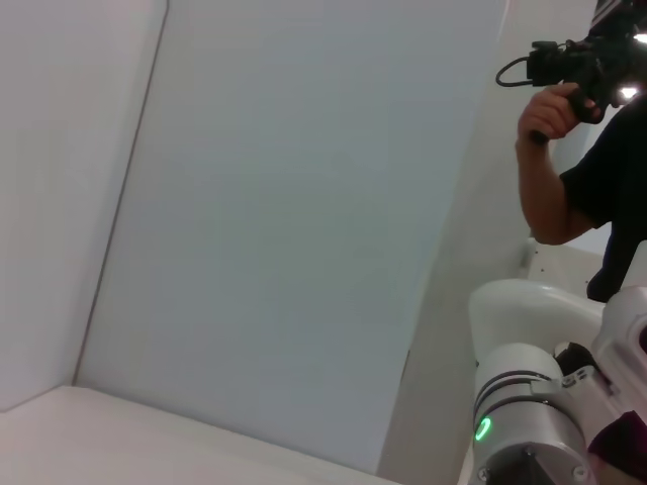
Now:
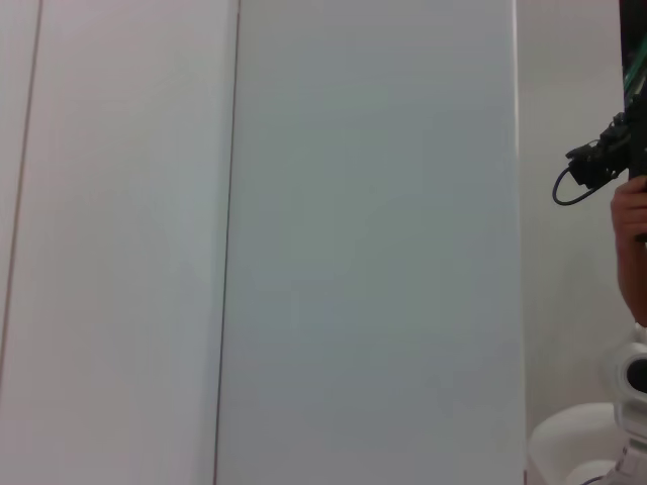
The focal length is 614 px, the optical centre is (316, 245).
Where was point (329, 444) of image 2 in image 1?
[219, 284]
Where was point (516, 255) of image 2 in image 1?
[460, 140]
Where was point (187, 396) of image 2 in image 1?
[75, 202]
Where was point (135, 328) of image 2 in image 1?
[27, 111]
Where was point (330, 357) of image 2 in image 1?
[241, 198]
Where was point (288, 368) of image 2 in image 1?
[193, 199]
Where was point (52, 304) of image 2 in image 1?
out of view
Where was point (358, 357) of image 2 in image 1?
[271, 205]
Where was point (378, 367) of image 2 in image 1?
[289, 220]
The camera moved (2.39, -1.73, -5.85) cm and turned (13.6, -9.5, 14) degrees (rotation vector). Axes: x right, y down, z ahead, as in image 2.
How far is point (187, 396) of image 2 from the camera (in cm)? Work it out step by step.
Same point in image 1: (75, 202)
Lens distortion: small
Without the rotation = (75, 202) rotated by (-13.6, 9.5, -14) degrees = (196, 392)
Shift in x = 196 - 187 = 9 px, too small to triangulate
Depth ≈ 71.4 cm
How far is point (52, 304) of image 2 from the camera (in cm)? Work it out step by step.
Same point in image 1: out of view, so can't triangulate
Depth ≈ 50.6 cm
